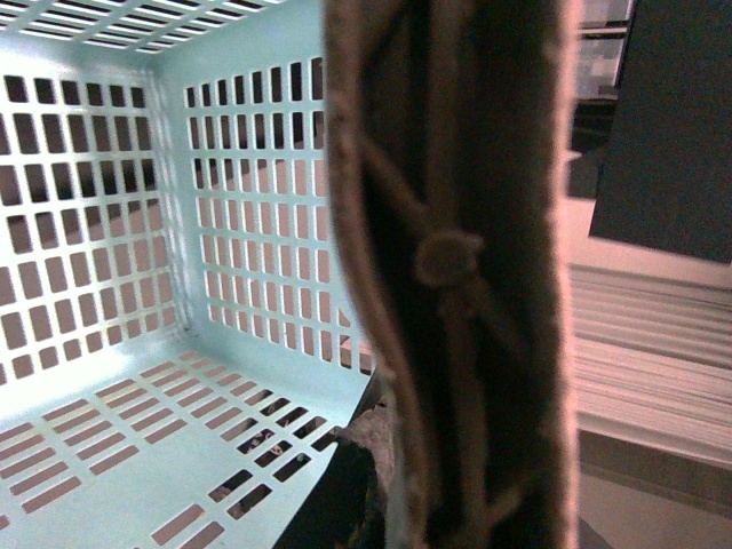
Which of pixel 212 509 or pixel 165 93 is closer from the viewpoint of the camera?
pixel 212 509

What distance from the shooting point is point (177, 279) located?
0.342 metres

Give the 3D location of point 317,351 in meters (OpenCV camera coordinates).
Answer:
(-0.031, 0.045, 0.292)

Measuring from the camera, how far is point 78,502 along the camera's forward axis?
22.3 cm

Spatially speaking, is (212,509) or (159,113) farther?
(159,113)

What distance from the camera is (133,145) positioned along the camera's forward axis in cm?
30.5

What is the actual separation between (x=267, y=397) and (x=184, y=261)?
12.1cm

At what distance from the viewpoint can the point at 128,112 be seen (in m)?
0.295

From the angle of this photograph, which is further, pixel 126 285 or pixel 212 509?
pixel 126 285

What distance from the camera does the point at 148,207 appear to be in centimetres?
32.5

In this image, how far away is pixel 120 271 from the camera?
1.044ft

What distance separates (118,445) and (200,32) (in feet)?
0.781

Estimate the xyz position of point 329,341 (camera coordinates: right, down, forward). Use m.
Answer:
(-0.022, 0.038, 0.287)

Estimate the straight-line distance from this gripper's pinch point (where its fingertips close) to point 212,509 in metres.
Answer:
0.167

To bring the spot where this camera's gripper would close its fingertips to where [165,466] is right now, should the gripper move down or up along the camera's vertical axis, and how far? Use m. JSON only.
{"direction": "down", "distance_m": 0.078}

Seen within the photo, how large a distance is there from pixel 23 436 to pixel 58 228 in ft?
0.404

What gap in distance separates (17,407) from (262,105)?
0.233 m

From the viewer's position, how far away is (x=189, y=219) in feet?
1.064

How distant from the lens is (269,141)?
0.886 ft

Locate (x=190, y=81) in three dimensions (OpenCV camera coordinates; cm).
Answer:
(-11.0, -12.5, 28.4)

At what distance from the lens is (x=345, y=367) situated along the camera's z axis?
28.5cm

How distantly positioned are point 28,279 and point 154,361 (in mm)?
101

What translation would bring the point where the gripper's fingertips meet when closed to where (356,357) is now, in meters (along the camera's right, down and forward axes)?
(-0.015, 0.025, 0.173)

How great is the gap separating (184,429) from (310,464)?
3.19 inches
